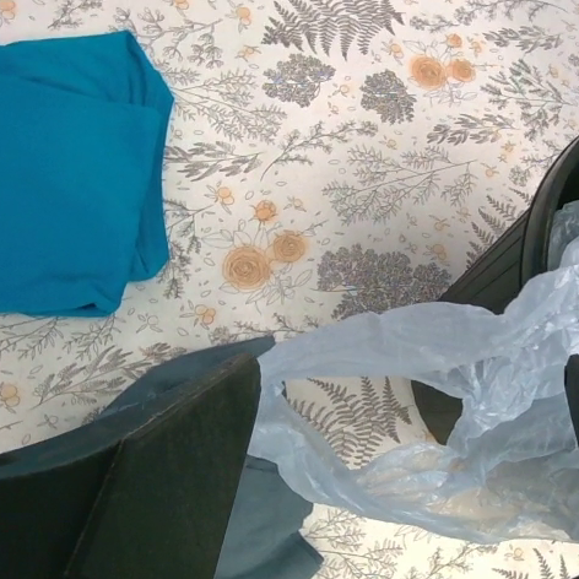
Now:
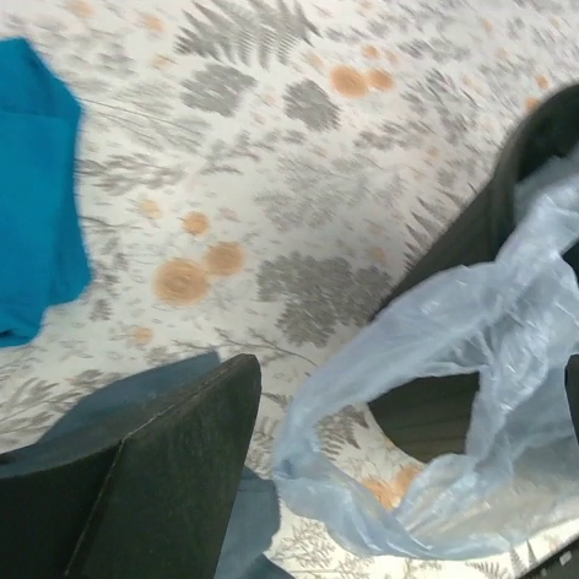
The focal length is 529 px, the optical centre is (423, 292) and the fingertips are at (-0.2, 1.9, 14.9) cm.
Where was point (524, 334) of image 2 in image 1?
[519, 373]
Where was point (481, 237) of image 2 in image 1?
[511, 262]
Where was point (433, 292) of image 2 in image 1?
[425, 322]
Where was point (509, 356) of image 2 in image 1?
[498, 387]
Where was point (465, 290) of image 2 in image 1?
[461, 328]
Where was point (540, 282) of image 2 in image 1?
[549, 339]
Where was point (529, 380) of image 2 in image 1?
[514, 409]
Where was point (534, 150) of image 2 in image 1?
out of view
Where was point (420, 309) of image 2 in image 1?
[409, 332]
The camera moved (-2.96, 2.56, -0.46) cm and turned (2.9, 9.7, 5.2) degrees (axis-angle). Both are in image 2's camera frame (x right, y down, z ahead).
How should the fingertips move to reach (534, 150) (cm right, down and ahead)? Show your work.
Same point in image 1: out of view, so can't triangulate
Estimated depth ≈ 27.8 cm
Right of the camera = (x - centre x) × depth / focal length = (534 - 423) × 27.8 / 529 = 5.8 cm
Down from the camera = (y - centre y) × depth / focal length = (150 - 292) × 27.8 / 529 = -7.5 cm
From the fingertips = (right, down, depth) - fingertips = (5.8, -7.5, 27.8) - (-0.2, 1.9, 14.9) = (6.0, -9.4, 12.9) cm
Would closing now pinch that exact spot? no
